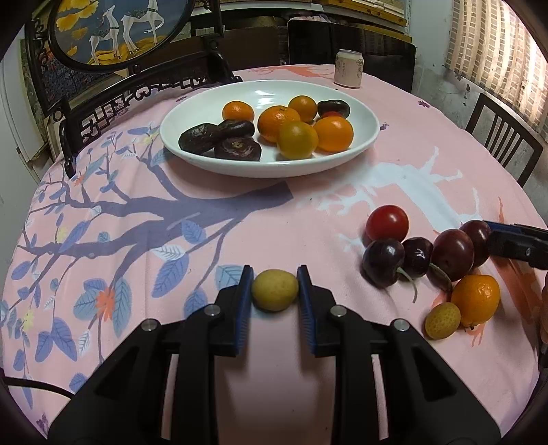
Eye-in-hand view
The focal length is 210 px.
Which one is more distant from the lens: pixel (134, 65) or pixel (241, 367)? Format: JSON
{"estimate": "pixel (134, 65)"}
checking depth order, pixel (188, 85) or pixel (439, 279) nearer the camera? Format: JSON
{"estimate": "pixel (439, 279)"}
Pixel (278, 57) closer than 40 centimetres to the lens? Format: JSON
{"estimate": false}
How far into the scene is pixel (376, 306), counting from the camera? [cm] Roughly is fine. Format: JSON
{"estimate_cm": 11}
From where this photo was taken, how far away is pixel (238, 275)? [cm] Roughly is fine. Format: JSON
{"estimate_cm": 13}
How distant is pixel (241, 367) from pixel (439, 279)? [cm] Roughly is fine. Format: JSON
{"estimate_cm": 15}
